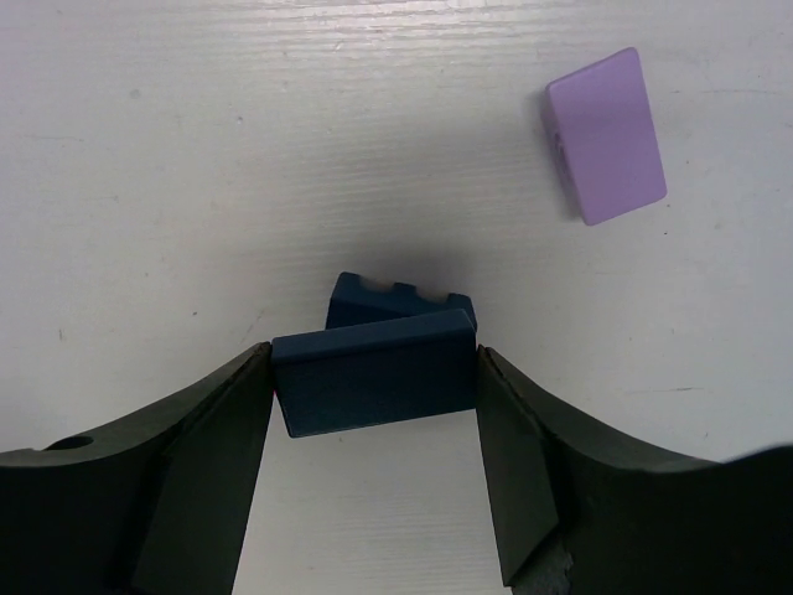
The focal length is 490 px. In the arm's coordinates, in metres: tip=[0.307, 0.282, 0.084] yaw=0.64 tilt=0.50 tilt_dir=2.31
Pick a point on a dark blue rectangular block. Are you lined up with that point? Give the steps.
Dark blue rectangular block: pixel (374, 374)
Where the gripper would land: (376, 358)
Error right in the image ≈ 0.001 m
Error up in the image ≈ -0.001 m
Image right, in the arm's axes = (cos(yaw), sin(yaw)) = (cos(0.64), sin(0.64)) = (0.802, 0.597)
Image up, in the arm's axes = (-sin(yaw), cos(yaw)) = (-0.597, 0.802)
Move = error right × image right + error up × image up = 0.001 × (0.802, 0.597) + (-0.001) × (-0.597, 0.802) = (0.001, 0.000) m
New position = tip + move = (0.307, 0.282) + (0.001, 0.000) = (0.308, 0.282) m
Distance to move = √(0.001² + 0.000²) = 0.001 m
Lined up (within 0.02 m)? 0.001 < 0.02, so yes
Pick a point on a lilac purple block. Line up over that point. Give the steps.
Lilac purple block: pixel (606, 136)
Where the gripper would land: (376, 358)
Error right in the image ≈ 0.075 m
Error up in the image ≈ 0.062 m
Image right, in the arm's axes = (cos(yaw), sin(yaw)) = (cos(0.64), sin(0.64)) = (0.802, 0.597)
Image up, in the arm's axes = (-sin(yaw), cos(yaw)) = (-0.597, 0.802)
Move = error right × image right + error up × image up = 0.075 × (0.802, 0.597) + 0.062 × (-0.597, 0.802) = (0.023, 0.094) m
New position = tip + move = (0.307, 0.282) + (0.023, 0.094) = (0.330, 0.376) m
Distance to move = √(0.023² + 0.094²) = 0.097 m
Lined up to begin with (within 0.02 m)? 0.097 ≥ 0.02, so no
